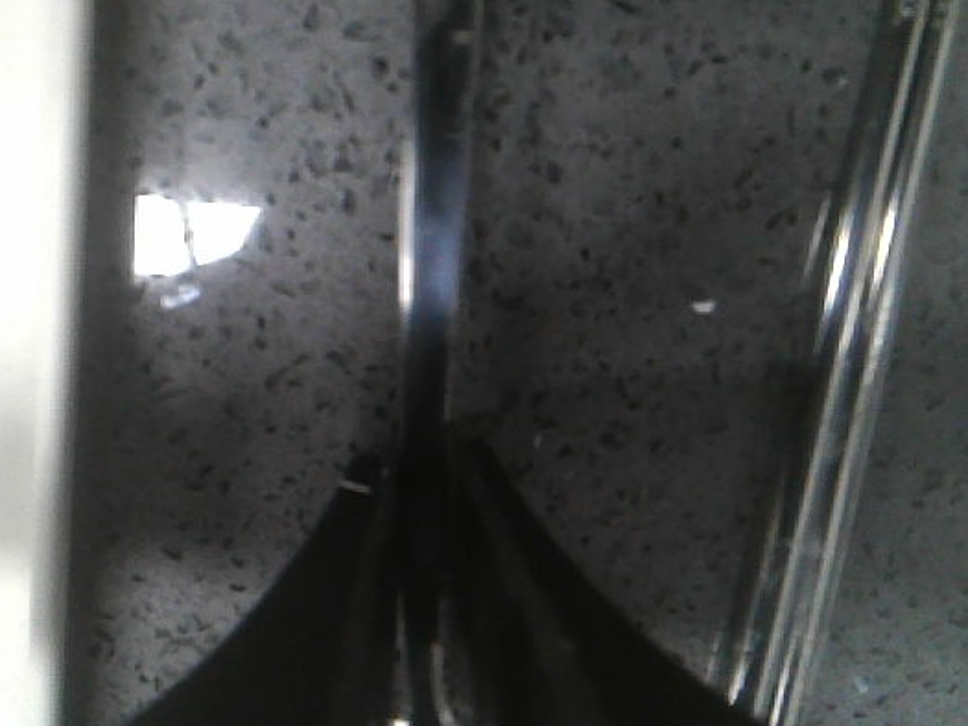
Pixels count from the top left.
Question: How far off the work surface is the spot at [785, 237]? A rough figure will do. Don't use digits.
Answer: zero millimetres

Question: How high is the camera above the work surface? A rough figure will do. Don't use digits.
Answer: one hundred fourteen millimetres

